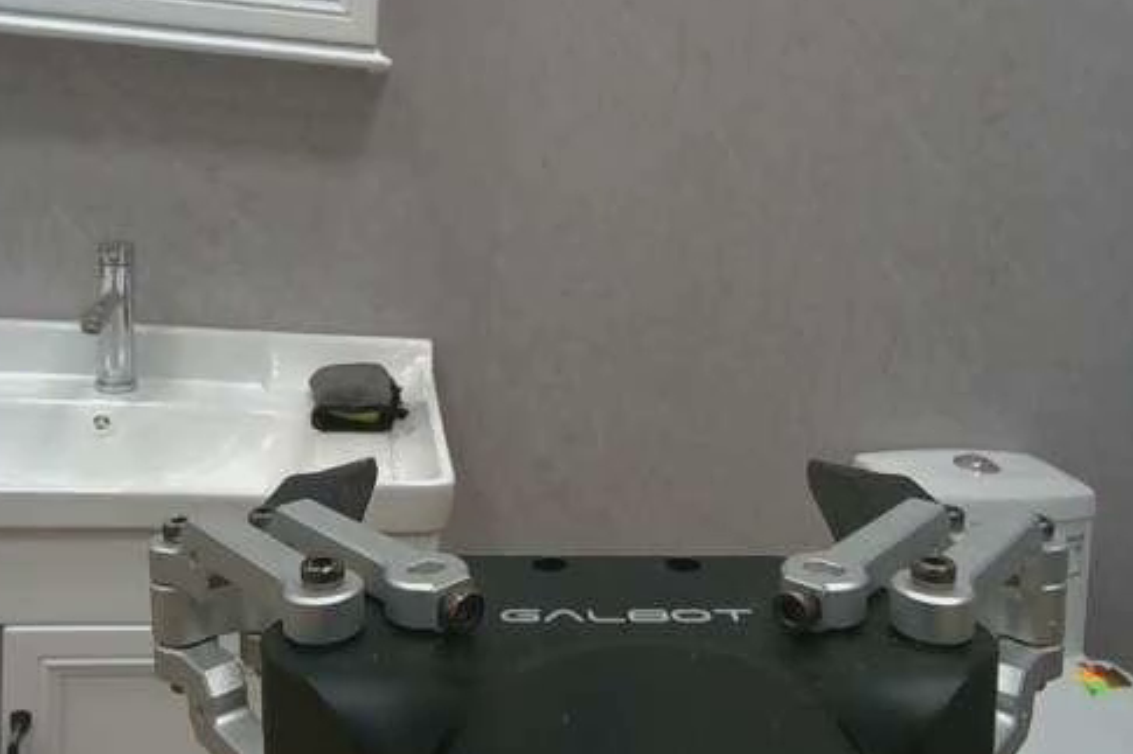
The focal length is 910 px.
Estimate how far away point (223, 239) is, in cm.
120.1
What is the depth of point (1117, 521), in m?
1.56
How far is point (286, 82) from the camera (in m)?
1.19
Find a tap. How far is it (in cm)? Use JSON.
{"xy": [106, 318], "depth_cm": 103.0}
